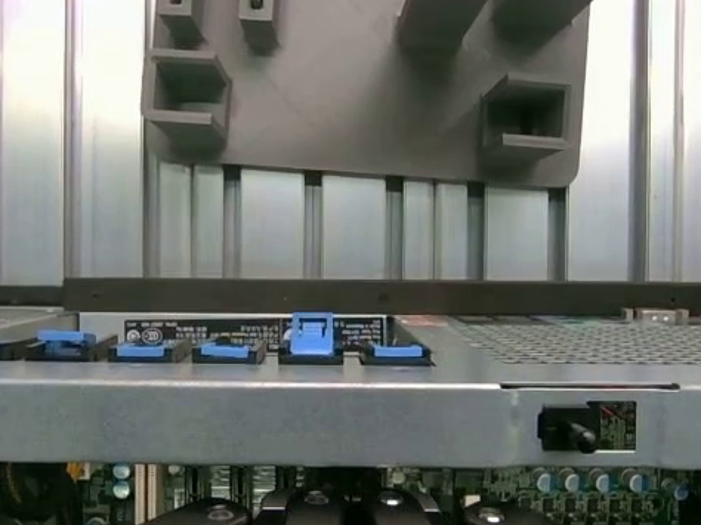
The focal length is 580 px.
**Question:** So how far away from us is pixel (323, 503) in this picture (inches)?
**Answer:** 4.3 in

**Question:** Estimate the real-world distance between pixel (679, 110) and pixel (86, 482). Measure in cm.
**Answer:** 33.4 cm

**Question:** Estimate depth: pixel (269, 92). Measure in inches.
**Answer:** 10.8 in

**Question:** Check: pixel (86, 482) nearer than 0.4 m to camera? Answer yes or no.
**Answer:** yes

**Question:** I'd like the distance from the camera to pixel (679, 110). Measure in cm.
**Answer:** 29.4 cm

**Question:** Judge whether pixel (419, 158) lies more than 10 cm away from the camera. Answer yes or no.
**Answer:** yes

